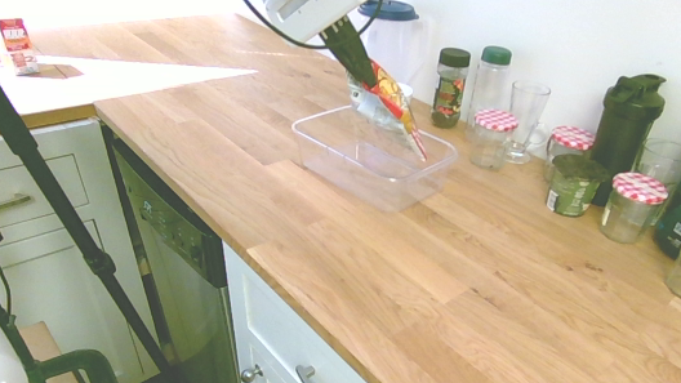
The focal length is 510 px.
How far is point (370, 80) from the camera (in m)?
0.72
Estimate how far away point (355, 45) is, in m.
0.69
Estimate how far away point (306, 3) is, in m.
0.67
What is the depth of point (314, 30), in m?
0.70
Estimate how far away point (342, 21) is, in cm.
67.1
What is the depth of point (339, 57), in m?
0.71
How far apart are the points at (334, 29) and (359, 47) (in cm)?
4.1
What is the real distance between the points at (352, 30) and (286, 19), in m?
0.10
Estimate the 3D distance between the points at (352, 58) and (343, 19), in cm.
5.0
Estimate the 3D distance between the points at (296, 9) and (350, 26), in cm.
7.7
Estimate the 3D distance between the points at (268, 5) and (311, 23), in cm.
7.9
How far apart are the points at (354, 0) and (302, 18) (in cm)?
11.1
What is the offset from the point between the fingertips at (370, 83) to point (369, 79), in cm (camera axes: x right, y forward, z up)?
-0.1, -1.2, 0.1
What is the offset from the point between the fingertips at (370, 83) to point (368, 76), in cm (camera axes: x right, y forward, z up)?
-0.3, -1.4, 0.4
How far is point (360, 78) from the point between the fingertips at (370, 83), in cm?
1.9
